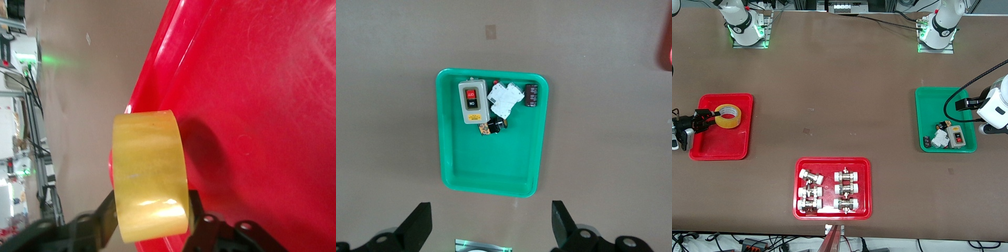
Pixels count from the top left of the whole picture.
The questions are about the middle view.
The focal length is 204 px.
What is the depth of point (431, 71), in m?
0.50
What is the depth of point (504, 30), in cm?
45.0
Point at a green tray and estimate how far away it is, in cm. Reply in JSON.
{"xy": [493, 168], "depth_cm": 57.1}
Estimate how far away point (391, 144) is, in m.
0.58
